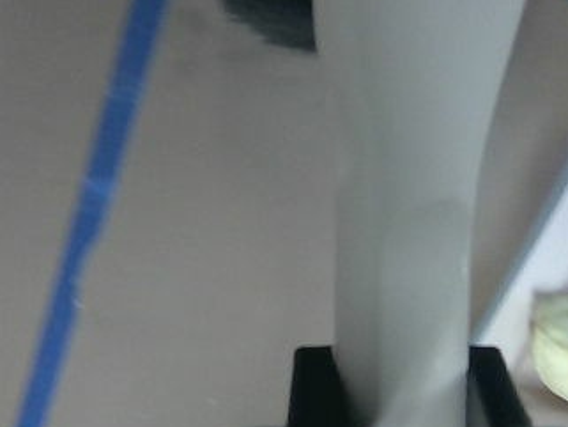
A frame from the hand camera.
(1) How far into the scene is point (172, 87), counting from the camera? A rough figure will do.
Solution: 0.24 m.
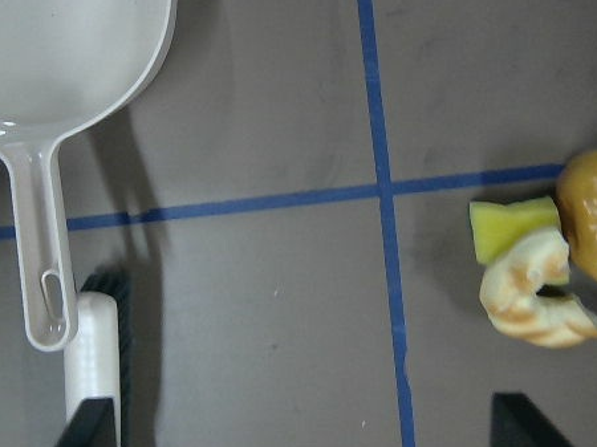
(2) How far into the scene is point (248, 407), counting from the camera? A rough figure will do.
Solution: 0.48 m.
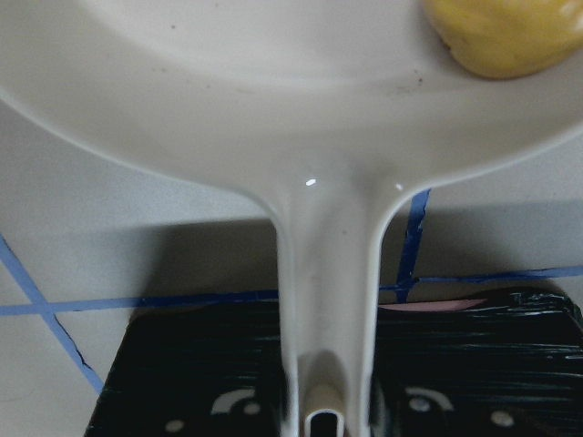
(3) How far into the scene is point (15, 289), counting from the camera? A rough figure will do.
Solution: 0.26 m.
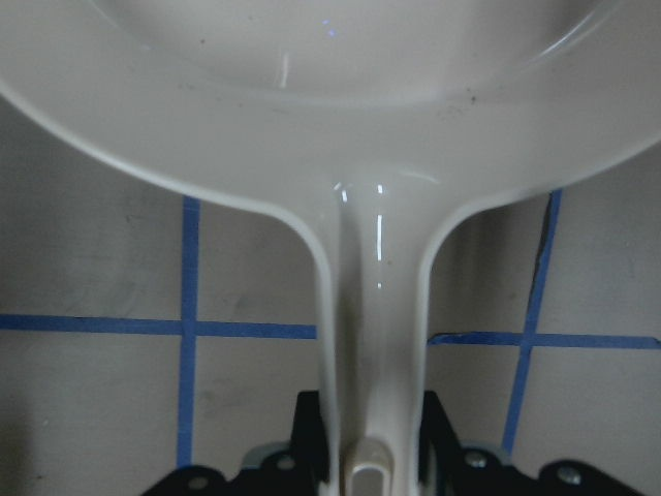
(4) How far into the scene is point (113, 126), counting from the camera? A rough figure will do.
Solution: 0.12 m.
